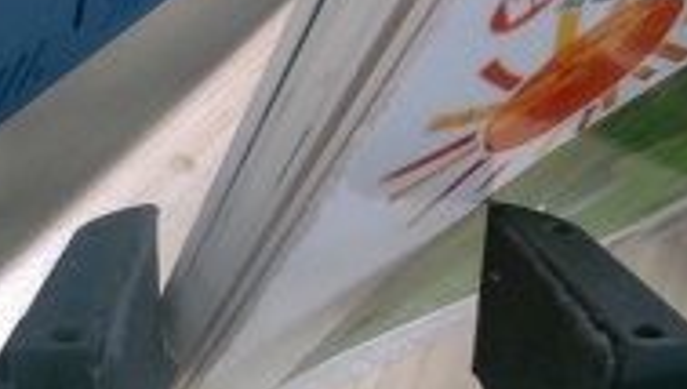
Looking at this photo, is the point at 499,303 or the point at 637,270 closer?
the point at 499,303

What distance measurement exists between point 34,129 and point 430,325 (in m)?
0.099

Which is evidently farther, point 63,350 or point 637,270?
point 637,270

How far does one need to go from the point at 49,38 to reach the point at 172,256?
5.5cm

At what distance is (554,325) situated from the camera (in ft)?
0.272

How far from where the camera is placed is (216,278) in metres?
0.092

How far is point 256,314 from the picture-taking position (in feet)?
0.305

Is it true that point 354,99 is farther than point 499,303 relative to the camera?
No

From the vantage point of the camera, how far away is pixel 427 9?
0.068m

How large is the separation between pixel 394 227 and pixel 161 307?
30 millimetres

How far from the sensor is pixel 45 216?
16.3 cm

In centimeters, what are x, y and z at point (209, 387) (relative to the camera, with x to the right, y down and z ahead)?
(-1.9, 2.7, 10.7)

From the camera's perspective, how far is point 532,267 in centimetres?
8.8

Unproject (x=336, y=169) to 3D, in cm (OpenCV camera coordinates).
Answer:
(-0.1, -0.2, 7.9)

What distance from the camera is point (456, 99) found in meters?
0.080

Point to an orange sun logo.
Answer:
[572,56]

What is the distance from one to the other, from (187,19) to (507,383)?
153mm

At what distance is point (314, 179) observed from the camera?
8.0cm
